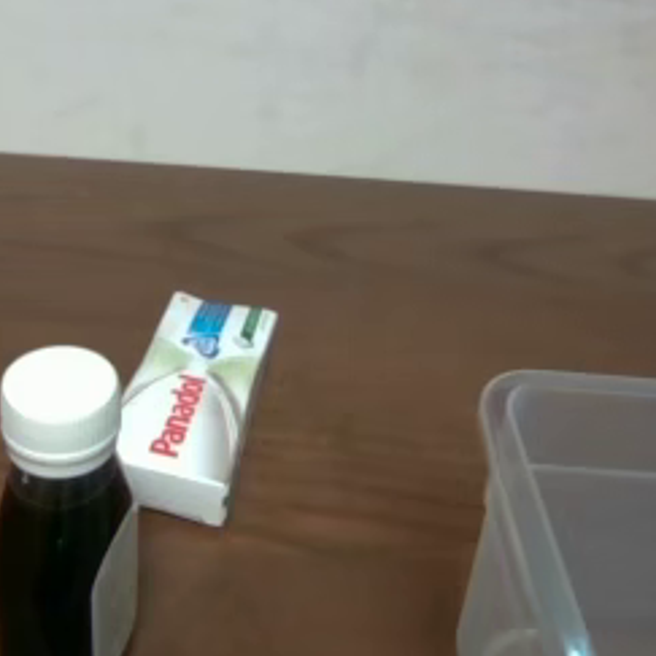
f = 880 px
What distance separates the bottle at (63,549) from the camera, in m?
Roughly 0.224 m

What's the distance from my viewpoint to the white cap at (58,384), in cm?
Roughly 21.9 cm

